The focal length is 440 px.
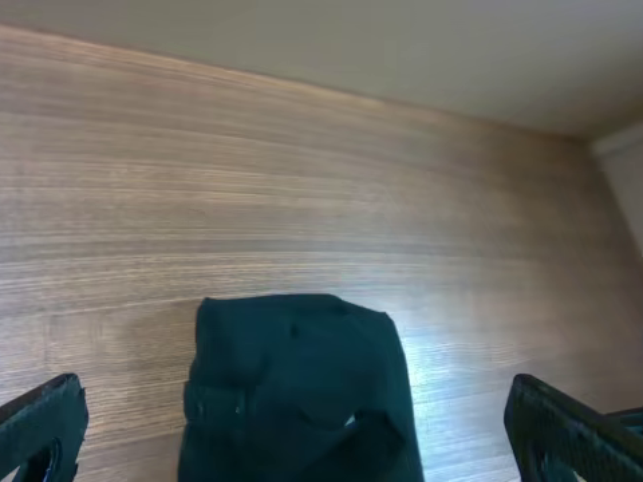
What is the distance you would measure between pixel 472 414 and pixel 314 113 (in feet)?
1.325

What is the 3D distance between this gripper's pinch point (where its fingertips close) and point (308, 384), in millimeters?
300

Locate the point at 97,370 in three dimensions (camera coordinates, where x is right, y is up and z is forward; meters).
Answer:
(-0.176, -0.101, 0.331)

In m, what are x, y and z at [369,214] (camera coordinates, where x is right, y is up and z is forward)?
(0.057, 0.032, 0.532)

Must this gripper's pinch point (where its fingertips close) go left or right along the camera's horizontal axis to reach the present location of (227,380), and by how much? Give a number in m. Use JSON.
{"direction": "left", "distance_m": 0.072}

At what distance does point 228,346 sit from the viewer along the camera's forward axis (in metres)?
0.360

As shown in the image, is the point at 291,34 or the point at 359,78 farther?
the point at 359,78

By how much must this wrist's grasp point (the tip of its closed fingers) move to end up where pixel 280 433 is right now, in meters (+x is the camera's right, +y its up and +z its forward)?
(-0.028, -0.126, 0.264)

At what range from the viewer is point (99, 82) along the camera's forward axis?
419 mm

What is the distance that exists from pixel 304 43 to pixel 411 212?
9.62 inches

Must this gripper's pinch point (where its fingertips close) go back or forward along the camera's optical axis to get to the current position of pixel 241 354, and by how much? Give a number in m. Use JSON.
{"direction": "forward", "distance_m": 0.265}

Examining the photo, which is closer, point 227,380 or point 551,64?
point 227,380

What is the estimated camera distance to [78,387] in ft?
0.293

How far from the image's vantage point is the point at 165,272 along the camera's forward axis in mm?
385

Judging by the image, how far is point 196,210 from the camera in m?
0.422

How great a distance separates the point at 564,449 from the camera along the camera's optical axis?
0.078 m

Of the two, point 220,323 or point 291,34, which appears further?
point 291,34

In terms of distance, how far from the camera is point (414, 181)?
1.956 feet

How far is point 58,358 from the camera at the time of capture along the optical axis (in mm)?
321

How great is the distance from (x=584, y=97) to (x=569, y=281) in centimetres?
29.9

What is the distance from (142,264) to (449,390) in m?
0.356

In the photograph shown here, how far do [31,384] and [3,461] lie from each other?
298 mm

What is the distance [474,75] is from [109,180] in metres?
0.495

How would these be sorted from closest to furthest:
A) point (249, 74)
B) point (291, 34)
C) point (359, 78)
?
point (291, 34) < point (249, 74) < point (359, 78)

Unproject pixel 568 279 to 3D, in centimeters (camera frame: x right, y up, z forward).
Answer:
(38.2, -5.9, 68.9)

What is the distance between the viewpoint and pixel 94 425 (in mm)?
317

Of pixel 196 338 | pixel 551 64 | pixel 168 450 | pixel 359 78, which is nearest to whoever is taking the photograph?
pixel 168 450
